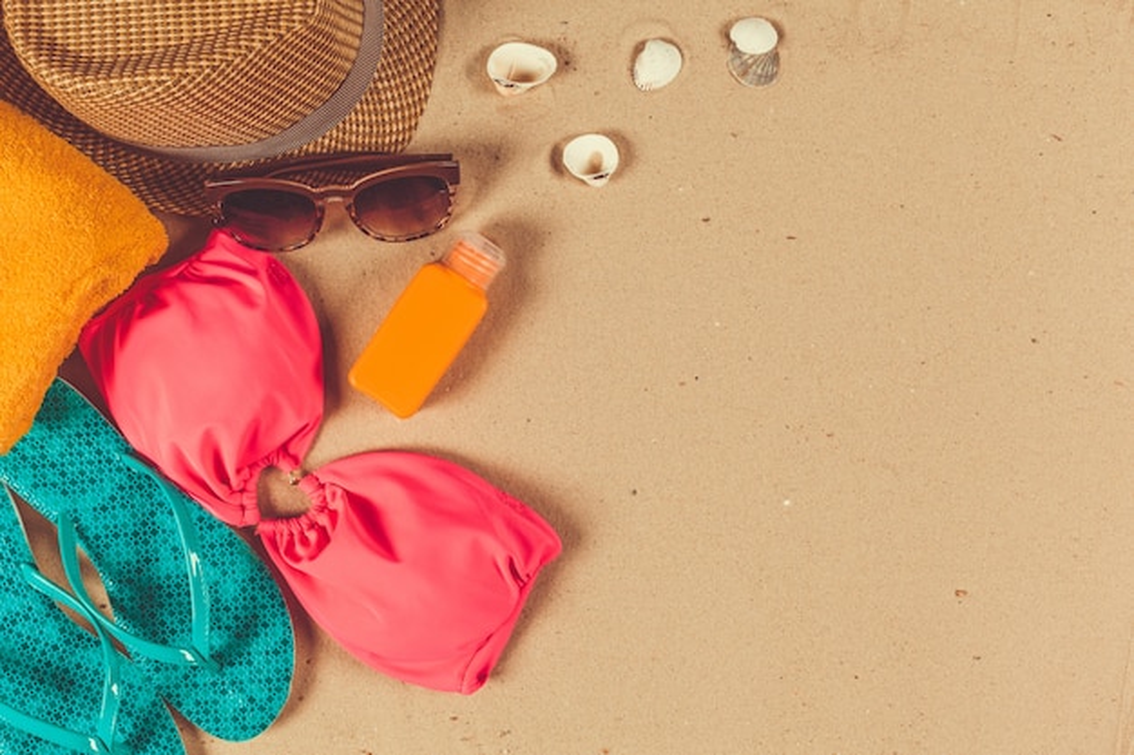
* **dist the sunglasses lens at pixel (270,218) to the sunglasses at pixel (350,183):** 5 centimetres
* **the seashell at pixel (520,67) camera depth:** 75 centimetres
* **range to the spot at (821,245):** 76 centimetres
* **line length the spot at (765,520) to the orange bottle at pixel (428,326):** 23 centimetres
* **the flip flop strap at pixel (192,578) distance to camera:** 73 centimetres
